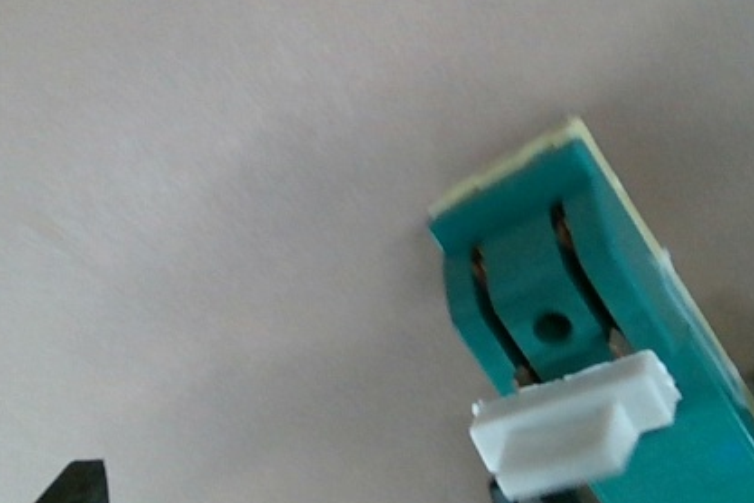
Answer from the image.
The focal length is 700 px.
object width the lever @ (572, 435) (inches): 0.8
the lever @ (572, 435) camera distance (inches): 5.4
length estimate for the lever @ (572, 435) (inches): 1.7
